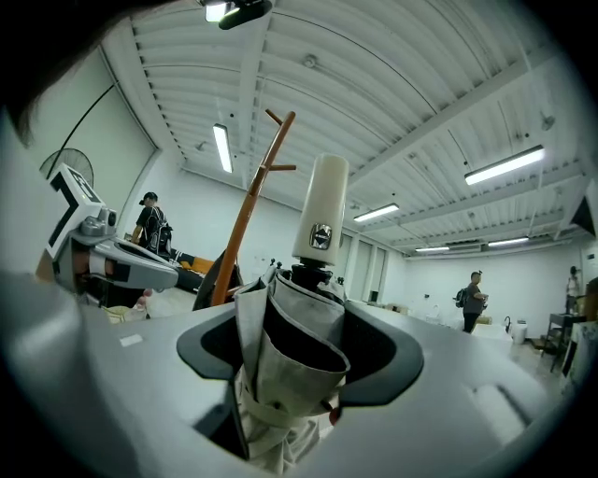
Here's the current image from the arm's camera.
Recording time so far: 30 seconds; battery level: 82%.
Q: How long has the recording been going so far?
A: 30 seconds
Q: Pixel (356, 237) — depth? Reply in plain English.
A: It's 4.33 meters away.
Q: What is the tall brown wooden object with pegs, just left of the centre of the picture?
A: A coat stand
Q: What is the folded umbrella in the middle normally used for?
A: Keeping off the rain
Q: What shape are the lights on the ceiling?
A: The ceiling lights are long, thin rectangles.
